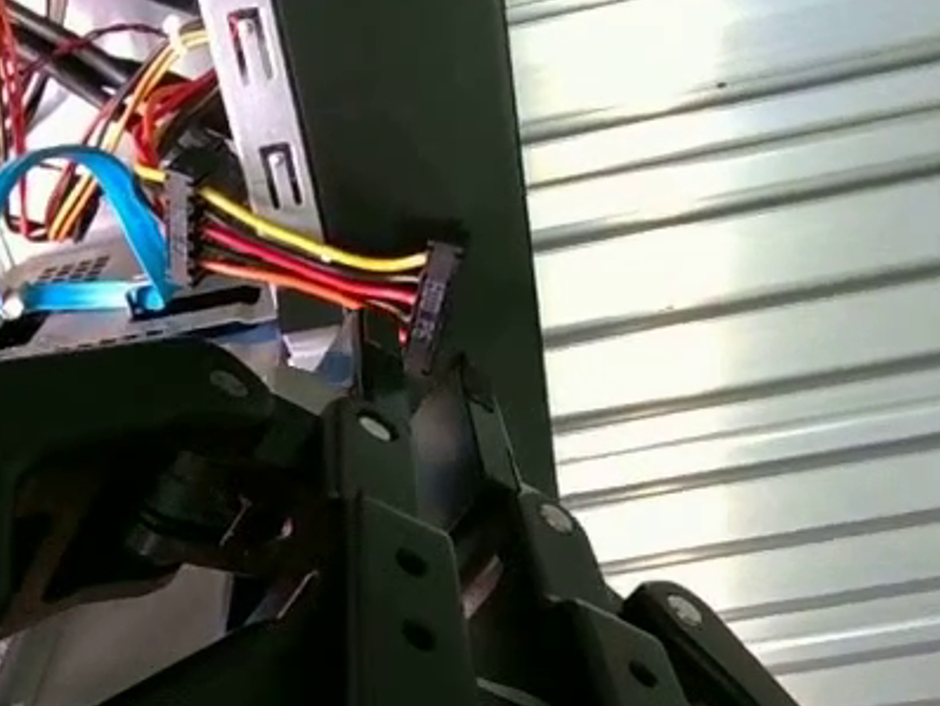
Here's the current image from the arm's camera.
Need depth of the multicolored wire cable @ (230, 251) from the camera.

It's about 17.4 cm away.

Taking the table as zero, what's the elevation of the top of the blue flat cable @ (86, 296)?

Its top is 9.1 cm up.

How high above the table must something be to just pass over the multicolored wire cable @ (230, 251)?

Its top is 18.7 cm up.

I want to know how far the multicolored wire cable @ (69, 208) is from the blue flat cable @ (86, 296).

Best guess: 2.6 cm.

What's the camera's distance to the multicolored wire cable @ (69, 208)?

It's 27.3 cm away.

